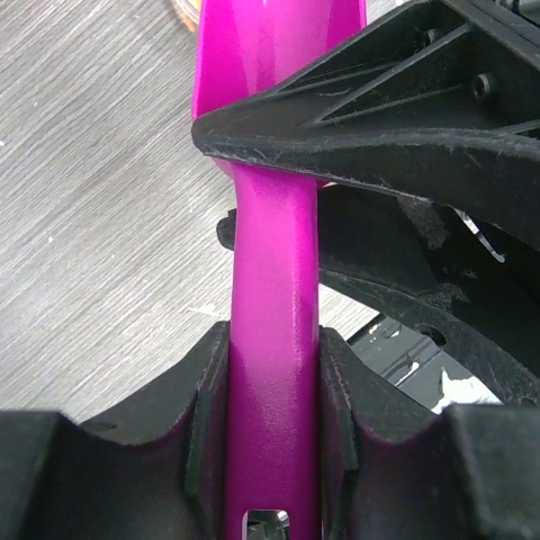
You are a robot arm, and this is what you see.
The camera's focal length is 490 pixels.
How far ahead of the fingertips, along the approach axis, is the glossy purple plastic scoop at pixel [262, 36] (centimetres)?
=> 6.8cm
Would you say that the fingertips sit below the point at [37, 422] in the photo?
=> no
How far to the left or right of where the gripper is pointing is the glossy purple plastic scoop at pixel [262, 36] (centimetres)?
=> 0.3cm left
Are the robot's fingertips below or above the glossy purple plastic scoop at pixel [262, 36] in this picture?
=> below
